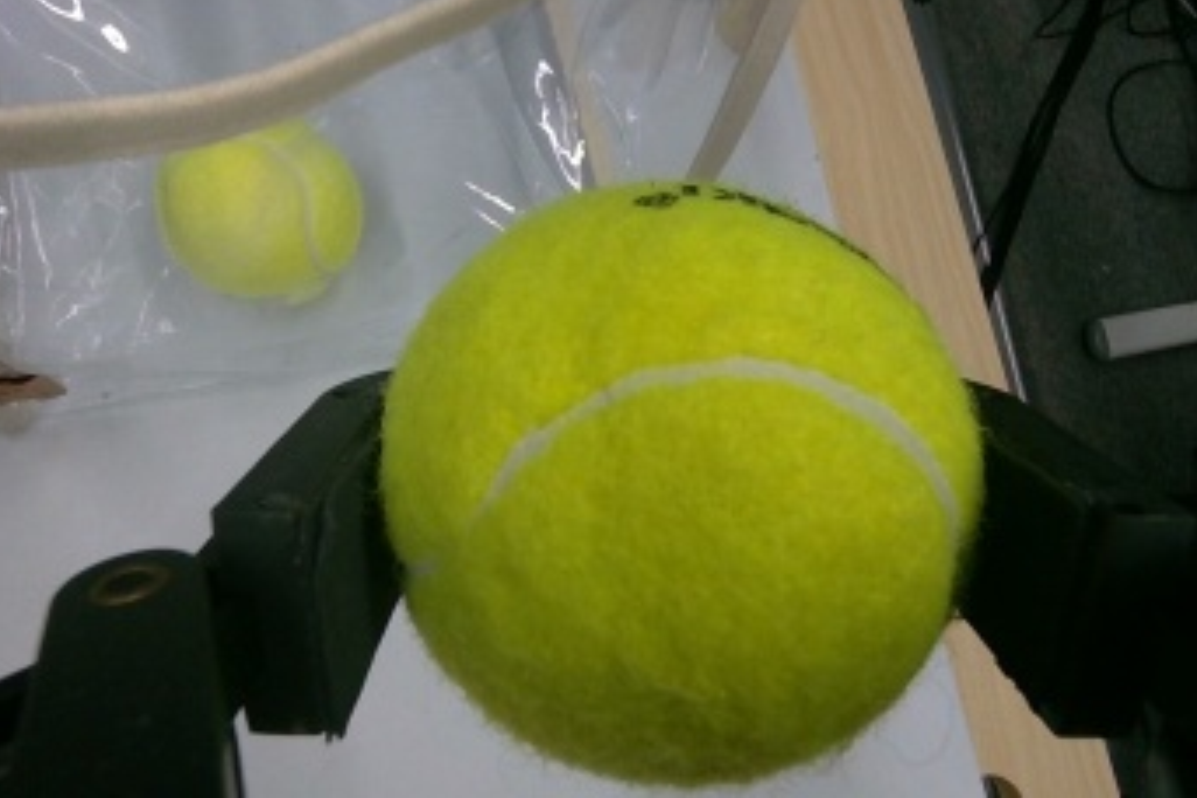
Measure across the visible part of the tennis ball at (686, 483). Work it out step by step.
True size ~ 6.0 cm
Edges: (383, 483), (981, 483)
Size in pixels = 981 - 383 = 598 px
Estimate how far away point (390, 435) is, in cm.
7.8
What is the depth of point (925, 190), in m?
0.425
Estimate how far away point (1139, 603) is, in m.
0.068
